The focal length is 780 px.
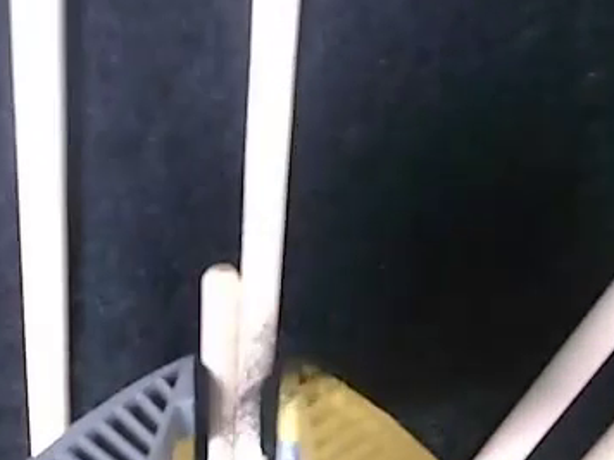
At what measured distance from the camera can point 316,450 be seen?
10.4cm

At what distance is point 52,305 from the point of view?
0.364 ft

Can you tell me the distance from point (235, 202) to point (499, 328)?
0.045 m

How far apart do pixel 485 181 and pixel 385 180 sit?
0.013m

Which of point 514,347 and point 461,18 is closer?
point 461,18

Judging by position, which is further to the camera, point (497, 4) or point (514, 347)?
point (514, 347)

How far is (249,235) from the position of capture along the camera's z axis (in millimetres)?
109

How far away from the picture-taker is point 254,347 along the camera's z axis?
0.118 metres

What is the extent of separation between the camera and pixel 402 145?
102 millimetres

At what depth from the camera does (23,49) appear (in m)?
0.092

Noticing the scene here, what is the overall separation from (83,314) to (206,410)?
2.5 centimetres

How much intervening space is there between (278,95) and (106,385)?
5.4 cm

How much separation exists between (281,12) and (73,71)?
0.086 feet

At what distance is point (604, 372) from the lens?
124 mm

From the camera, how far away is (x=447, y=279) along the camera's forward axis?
0.114 meters

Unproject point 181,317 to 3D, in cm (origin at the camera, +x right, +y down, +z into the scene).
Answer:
(-1.9, 1.3, 11.5)

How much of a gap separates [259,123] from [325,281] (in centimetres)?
2.6

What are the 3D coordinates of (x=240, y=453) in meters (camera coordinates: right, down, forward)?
(-0.011, 0.037, 0.127)

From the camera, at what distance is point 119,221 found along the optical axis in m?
0.106

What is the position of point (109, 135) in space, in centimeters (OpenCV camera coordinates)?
(-2.5, -1.2, 9.9)
